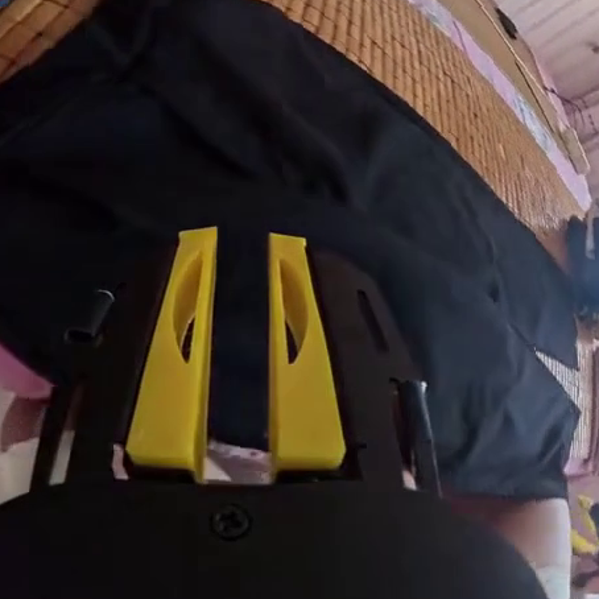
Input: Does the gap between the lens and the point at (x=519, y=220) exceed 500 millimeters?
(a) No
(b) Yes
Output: b
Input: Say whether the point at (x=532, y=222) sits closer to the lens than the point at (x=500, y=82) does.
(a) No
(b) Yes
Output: b
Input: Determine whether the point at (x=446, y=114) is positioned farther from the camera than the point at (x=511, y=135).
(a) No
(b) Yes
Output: a
